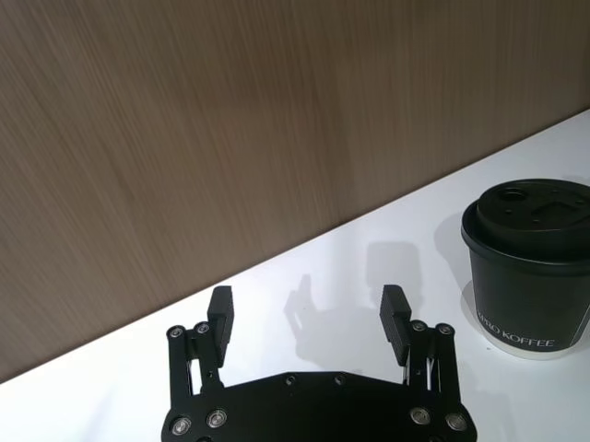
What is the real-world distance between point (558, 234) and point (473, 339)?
11.3cm

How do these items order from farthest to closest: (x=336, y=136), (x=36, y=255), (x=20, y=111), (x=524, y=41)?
1. (x=524, y=41)
2. (x=336, y=136)
3. (x=36, y=255)
4. (x=20, y=111)

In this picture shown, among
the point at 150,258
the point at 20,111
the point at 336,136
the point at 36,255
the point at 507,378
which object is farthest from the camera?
the point at 336,136

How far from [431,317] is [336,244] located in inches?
5.79

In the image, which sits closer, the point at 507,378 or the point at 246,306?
the point at 507,378

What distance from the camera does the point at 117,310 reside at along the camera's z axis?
0.368 metres

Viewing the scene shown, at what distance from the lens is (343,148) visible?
16.49 inches

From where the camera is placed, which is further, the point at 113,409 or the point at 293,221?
the point at 293,221

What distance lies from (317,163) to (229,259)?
146 millimetres

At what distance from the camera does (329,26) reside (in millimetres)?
356

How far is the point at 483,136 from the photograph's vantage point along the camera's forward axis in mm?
522

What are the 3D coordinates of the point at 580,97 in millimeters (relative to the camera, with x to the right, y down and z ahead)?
(476, -209, 597)

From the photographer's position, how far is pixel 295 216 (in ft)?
1.392

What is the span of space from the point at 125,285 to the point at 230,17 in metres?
0.271

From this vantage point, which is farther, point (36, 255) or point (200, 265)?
point (200, 265)

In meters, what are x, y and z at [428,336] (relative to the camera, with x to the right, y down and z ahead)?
(0.056, 0.047, 0.150)

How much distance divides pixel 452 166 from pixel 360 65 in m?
0.218

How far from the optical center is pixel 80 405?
0.983ft

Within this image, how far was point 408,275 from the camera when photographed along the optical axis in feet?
1.140

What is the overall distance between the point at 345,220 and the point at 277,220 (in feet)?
0.316

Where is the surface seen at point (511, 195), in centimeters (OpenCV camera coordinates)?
(14.2, -1.8, 23.6)

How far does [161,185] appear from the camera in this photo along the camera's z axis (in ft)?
1.115

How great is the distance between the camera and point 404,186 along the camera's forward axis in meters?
0.487
